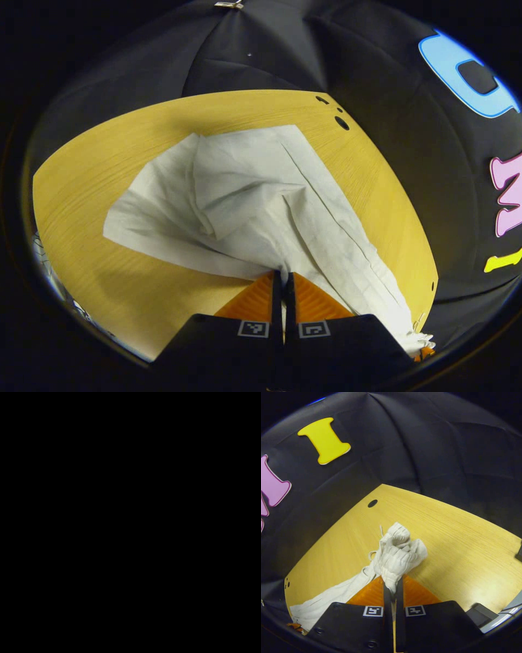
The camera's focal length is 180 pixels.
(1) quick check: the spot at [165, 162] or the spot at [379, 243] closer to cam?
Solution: the spot at [165, 162]
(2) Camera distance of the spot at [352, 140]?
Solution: 349 mm, roughly.
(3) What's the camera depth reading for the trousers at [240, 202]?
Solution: It's about 146 mm away.
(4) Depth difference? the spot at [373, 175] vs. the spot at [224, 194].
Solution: 176 mm, approximately.
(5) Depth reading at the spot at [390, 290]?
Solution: About 177 mm from the camera.
